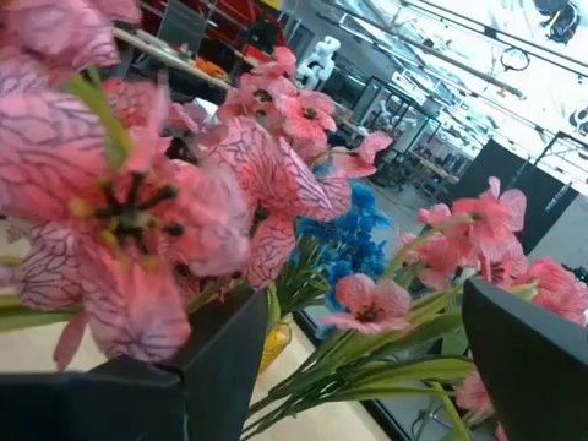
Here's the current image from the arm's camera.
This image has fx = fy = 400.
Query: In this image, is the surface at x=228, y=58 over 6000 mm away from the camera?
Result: No.
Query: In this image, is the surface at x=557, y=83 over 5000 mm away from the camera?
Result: No.
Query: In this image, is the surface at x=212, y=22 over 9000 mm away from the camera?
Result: No.
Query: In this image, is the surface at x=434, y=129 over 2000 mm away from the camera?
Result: Yes.
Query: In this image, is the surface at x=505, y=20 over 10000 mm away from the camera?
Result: No.
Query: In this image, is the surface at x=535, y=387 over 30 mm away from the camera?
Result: Yes.
